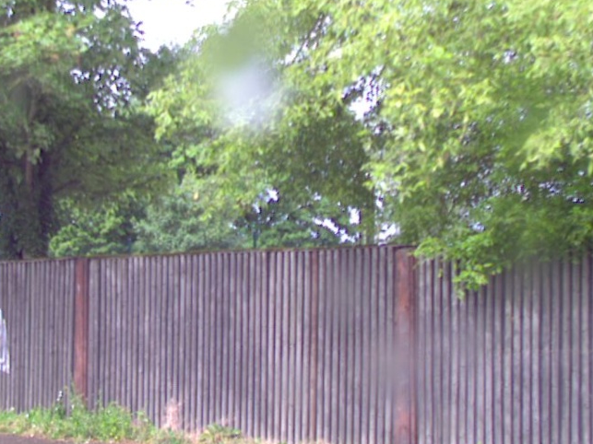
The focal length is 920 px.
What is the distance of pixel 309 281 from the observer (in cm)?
935

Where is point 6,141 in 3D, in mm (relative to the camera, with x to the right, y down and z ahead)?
(-4082, -1114, 12660)

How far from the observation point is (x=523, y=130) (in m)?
8.22

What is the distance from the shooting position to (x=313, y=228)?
53984 mm

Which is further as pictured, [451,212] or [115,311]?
[115,311]

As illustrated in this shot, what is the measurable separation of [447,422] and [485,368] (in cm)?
59

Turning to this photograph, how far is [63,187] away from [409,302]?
7083 mm

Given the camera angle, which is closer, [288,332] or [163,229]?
[288,332]

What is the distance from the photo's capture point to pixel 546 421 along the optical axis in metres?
8.13

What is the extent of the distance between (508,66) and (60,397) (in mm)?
6819

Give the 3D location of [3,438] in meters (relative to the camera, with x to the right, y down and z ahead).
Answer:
(-3.36, 2.42, 10.07)

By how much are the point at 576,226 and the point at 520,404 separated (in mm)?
1564

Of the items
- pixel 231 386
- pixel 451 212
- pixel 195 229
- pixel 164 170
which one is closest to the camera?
pixel 451 212

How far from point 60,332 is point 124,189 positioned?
131 inches

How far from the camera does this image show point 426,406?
869cm

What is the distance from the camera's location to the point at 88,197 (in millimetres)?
16528

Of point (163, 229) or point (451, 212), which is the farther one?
point (163, 229)

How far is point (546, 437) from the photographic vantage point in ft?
26.6

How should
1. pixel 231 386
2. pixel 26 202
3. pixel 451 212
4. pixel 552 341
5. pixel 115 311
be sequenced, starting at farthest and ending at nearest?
pixel 26 202
pixel 115 311
pixel 231 386
pixel 451 212
pixel 552 341

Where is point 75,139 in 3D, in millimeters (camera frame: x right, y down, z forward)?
(-3055, -1115, 12477)

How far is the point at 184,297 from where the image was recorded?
32.8 feet

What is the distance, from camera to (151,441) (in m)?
9.56

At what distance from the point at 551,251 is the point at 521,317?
64 cm
